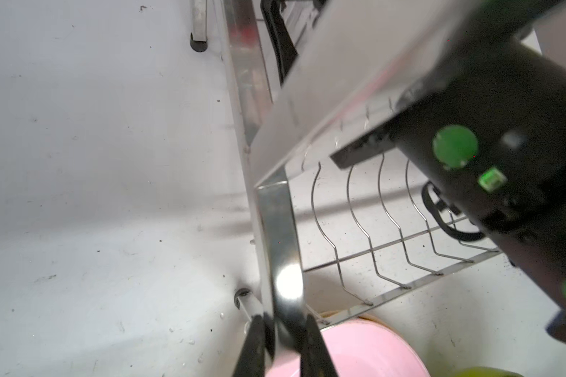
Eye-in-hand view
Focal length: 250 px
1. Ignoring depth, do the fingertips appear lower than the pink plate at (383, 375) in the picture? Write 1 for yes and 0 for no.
0.
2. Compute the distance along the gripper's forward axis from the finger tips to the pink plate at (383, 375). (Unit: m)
Approx. 0.059 m.
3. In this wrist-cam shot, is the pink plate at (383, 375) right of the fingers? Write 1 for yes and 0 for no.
1
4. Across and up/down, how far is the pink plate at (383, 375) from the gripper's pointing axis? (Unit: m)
0.090 m to the right, 0.147 m down.
